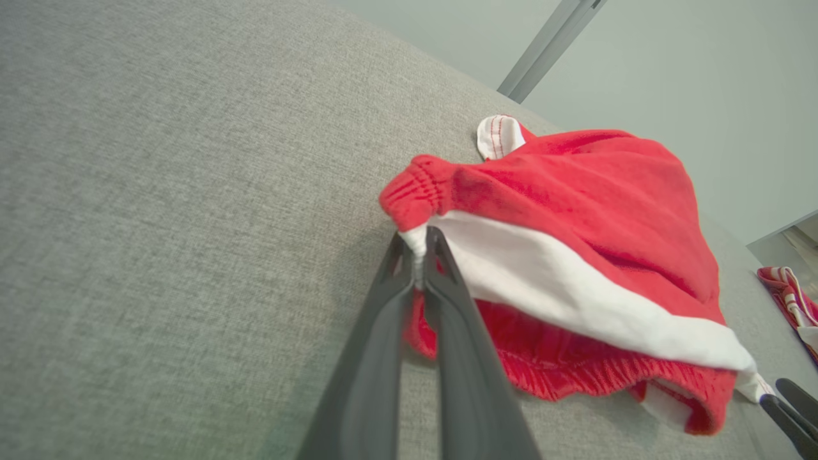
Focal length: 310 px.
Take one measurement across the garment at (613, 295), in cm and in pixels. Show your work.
Real size: about 19.9 cm
Edge pixels: (482, 121), (715, 431)
Size in the image = sqrt((715 - 482)^2 + (431 - 121)^2) = 388 px
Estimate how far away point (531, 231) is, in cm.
9.7
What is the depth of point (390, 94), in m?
0.207
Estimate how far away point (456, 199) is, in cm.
9.9
